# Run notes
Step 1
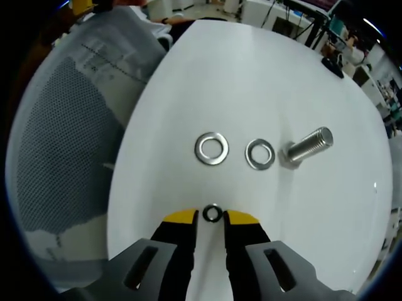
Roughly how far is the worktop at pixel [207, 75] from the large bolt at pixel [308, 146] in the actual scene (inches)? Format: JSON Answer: {"answer_in": 6.4}
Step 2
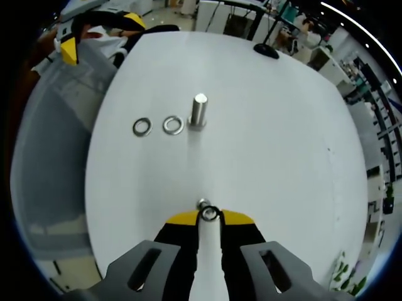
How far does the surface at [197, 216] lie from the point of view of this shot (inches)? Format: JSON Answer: {"answer_in": 3.7}
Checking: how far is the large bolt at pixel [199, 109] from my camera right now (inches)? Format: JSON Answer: {"answer_in": 6.7}
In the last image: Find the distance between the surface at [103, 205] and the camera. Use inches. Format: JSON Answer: {"answer_in": 6.1}
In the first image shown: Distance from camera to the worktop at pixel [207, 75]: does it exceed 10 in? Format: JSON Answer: {"answer": false}
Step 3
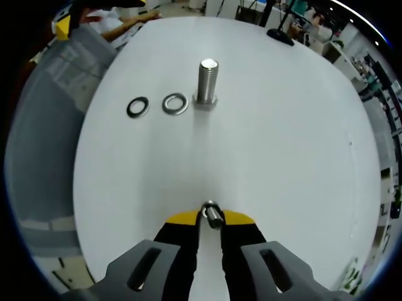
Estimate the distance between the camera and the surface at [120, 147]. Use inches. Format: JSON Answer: {"answer_in": 5.7}
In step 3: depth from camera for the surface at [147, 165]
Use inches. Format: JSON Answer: {"answer_in": 5.5}
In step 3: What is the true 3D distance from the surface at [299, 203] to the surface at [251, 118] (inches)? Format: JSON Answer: {"answer_in": 5.4}
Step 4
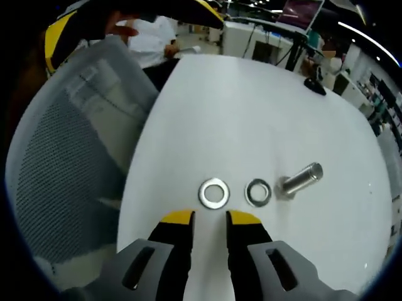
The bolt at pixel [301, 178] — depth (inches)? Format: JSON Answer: {"answer_in": 4.2}
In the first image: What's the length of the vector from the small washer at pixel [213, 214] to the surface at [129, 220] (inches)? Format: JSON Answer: {"answer_in": 3.8}
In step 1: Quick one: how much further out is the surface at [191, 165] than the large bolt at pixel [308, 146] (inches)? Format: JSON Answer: {"answer_in": 1.7}
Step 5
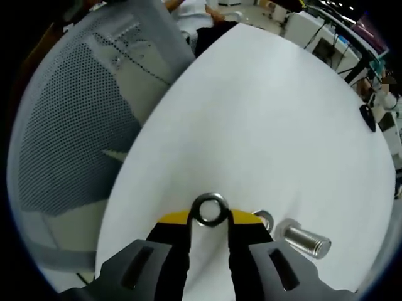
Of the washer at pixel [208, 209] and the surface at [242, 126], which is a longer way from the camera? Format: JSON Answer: {"answer": "surface at [242, 126]"}
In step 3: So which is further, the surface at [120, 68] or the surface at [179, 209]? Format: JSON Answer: {"answer": "surface at [120, 68]"}
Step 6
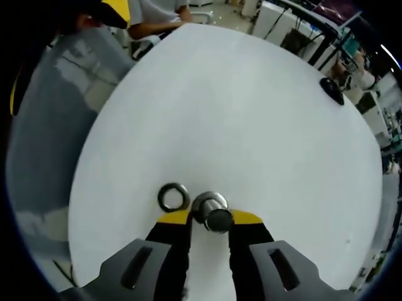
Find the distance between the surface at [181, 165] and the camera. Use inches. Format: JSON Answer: {"answer_in": 5.7}
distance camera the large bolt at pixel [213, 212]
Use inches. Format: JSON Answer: {"answer_in": 2.9}
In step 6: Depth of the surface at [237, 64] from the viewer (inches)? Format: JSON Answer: {"answer_in": 7.9}
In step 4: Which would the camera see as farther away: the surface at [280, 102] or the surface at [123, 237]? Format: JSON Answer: {"answer": "surface at [280, 102]"}
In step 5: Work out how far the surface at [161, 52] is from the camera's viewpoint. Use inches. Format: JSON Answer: {"answer_in": 5.8}
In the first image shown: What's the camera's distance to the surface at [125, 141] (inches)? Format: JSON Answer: {"answer_in": 5.7}
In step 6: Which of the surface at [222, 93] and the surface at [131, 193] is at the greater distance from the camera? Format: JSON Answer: {"answer": "surface at [222, 93]"}
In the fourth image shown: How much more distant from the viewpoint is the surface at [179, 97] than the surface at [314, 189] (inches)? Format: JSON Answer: {"answer_in": 3.3}
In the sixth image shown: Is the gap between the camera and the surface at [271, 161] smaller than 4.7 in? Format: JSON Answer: {"answer": false}
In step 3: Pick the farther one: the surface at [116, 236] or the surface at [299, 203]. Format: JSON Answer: {"answer": "surface at [299, 203]"}
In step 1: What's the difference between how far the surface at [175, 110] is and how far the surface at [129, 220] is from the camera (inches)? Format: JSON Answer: {"answer_in": 1.5}
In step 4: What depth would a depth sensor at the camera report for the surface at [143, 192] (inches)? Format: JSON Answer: {"answer_in": 5.6}
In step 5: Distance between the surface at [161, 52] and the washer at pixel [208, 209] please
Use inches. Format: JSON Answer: {"answer_in": 8.6}
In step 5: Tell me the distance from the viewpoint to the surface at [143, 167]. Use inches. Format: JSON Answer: {"answer_in": 5.3}
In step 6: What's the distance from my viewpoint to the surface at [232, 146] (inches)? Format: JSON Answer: {"answer_in": 6.1}
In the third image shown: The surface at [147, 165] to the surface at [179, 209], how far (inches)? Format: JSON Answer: {"answer_in": 2.4}
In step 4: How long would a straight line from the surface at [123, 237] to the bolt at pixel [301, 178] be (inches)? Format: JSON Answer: {"answer_in": 8.2}
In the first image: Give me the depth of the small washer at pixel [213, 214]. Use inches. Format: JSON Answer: {"answer_in": 4.8}
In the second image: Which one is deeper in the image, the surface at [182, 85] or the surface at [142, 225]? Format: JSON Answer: {"answer": "surface at [182, 85]"}
